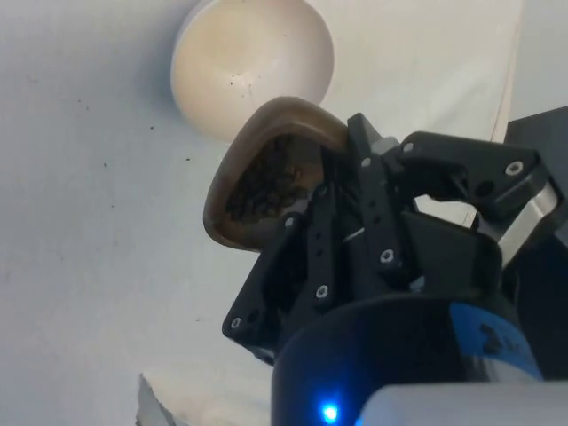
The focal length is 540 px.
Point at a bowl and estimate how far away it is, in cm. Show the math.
Location: (245, 53)
Opposite edges: (171, 70), (333, 70)
Size in the image = 333 - 171 = 162 px
Physical size ≈ 11.9 cm
Depth = focal length · physical size / size in the image = 540 · 11.9 / 162 = 39.7 cm
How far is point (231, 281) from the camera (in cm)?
59.7
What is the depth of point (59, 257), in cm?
50.0
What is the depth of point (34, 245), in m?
0.483
